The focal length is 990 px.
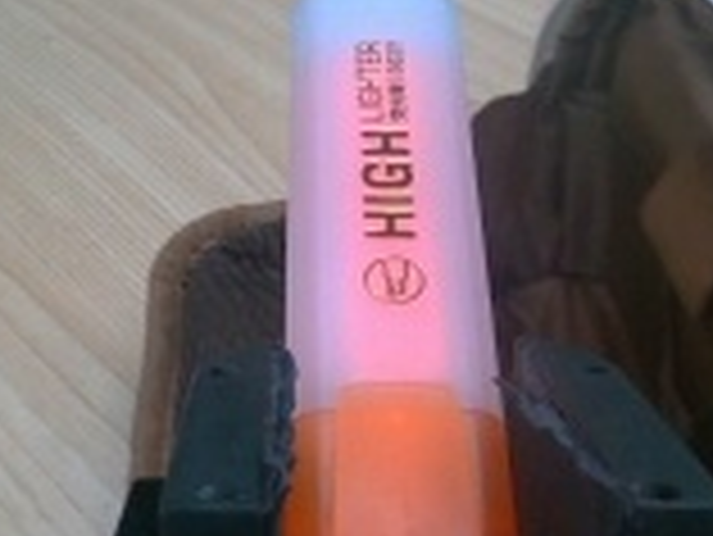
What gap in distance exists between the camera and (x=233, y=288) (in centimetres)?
20.8

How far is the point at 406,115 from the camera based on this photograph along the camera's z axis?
0.14 meters

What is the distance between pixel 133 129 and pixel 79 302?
0.276ft

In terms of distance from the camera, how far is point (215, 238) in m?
0.22

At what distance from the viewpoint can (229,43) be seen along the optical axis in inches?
14.91

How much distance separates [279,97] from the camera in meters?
0.35

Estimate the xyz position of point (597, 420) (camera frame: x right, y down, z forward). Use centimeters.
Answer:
(2.1, 1.3, 8.5)

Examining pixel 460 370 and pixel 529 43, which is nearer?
pixel 460 370

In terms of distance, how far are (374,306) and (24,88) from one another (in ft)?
0.93

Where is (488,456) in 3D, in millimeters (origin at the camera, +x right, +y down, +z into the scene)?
(13, 19, 96)

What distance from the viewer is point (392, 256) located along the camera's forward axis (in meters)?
0.12

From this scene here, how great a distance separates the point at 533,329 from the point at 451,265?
13.8 centimetres

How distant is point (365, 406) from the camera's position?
0.10 m

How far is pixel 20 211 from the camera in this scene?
1.008 feet

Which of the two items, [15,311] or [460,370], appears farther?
[15,311]

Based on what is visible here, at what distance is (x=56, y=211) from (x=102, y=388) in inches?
3.07

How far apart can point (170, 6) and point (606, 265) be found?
0.23m

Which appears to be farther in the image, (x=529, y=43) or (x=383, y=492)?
(x=529, y=43)

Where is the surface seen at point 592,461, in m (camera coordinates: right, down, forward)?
(0.019, 0.016, 0.079)

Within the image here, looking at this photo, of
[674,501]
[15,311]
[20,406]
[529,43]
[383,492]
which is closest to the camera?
[674,501]

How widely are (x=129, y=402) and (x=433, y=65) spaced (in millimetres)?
134

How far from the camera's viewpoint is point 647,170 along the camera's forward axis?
18.9cm

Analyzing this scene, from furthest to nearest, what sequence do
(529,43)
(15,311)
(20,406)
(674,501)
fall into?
(529,43)
(15,311)
(20,406)
(674,501)
